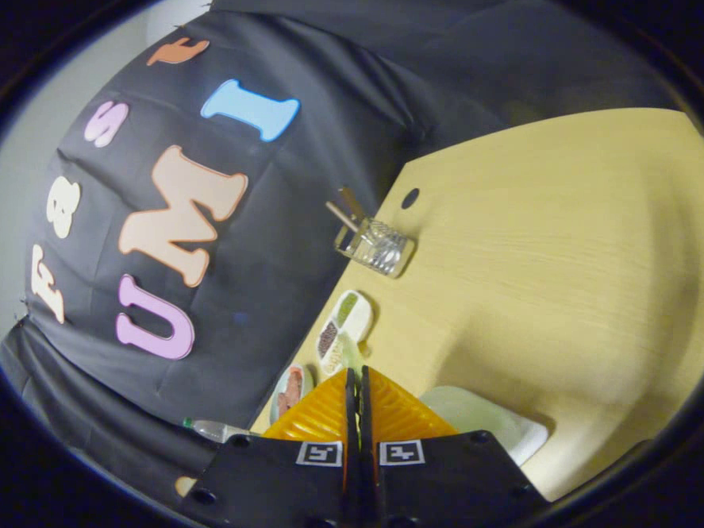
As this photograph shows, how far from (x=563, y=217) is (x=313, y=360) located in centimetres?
54.2

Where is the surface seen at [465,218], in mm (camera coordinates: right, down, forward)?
(154, -72, 327)

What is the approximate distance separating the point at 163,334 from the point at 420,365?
0.832 m

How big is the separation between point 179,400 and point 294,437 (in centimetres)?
106.8

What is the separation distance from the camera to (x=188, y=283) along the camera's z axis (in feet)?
2.196

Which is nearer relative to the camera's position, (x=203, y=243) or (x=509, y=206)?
(x=509, y=206)

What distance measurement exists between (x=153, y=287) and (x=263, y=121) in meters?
0.664

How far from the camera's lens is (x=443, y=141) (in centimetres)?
73.2

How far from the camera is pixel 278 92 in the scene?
0.606 m

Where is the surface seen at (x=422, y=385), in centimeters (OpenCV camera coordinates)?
(7.6, 15.1, 24.7)

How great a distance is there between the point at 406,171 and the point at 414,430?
704 millimetres

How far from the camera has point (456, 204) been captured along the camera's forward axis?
1.186ft

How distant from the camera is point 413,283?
365 mm

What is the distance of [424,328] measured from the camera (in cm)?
29.8

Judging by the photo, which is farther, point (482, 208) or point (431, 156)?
point (431, 156)

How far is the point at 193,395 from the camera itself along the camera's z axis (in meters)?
0.731

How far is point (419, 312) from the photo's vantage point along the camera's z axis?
321 mm

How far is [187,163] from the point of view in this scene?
1.960ft

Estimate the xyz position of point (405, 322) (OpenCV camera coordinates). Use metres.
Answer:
(0.071, 0.090, 0.335)

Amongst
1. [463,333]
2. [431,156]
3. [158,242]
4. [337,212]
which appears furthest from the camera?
[158,242]

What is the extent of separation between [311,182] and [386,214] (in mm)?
249

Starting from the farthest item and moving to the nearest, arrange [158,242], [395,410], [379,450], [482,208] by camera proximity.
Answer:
1. [158,242]
2. [482,208]
3. [395,410]
4. [379,450]

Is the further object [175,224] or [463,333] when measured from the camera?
[175,224]
